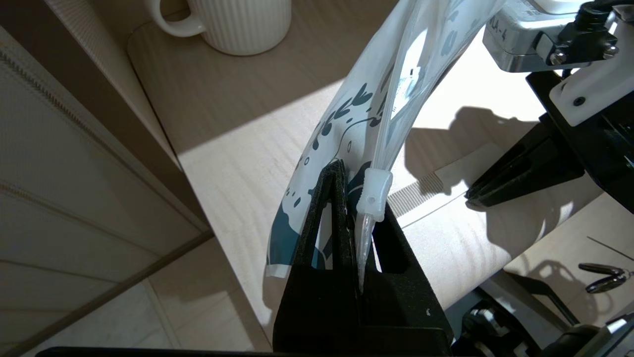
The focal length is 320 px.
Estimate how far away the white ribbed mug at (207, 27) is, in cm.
27.5
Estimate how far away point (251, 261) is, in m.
0.23
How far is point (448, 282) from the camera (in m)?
0.24
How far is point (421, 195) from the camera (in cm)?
26.0
